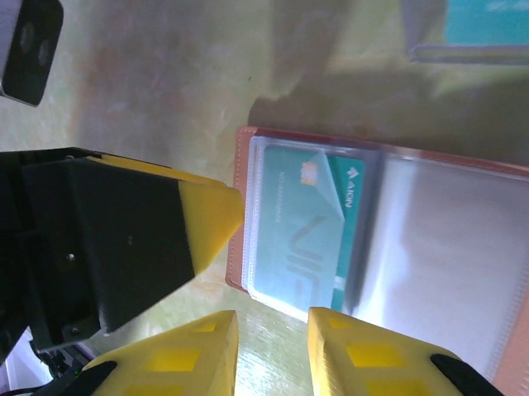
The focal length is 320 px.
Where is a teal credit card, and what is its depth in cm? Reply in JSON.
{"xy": [311, 190], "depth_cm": 16.0}
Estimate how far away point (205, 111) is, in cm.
20.6
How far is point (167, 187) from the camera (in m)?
0.109
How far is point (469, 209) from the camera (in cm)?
12.4
